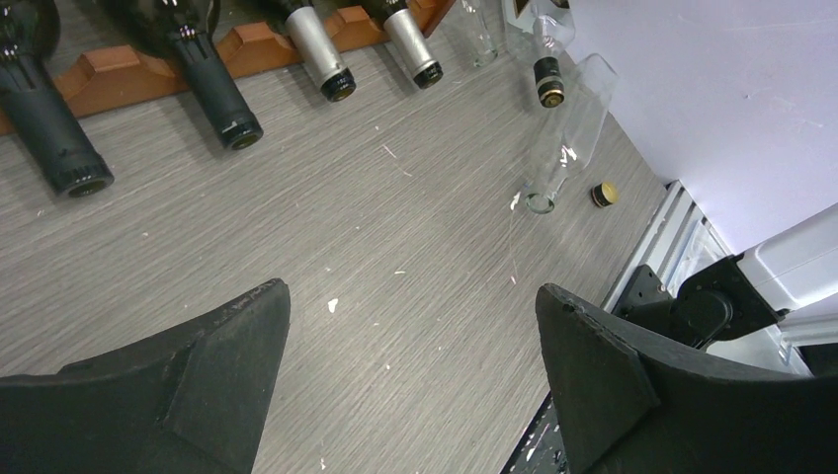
If you stood in front of the camera looking at it, would the scalloped rail located at <118, 78> be on your left?
no
Suppose someone pokes the wine bottle located at <71, 163> so it slides right in the picture; does it go away from the centre or toward the centre of the frame?
toward the centre
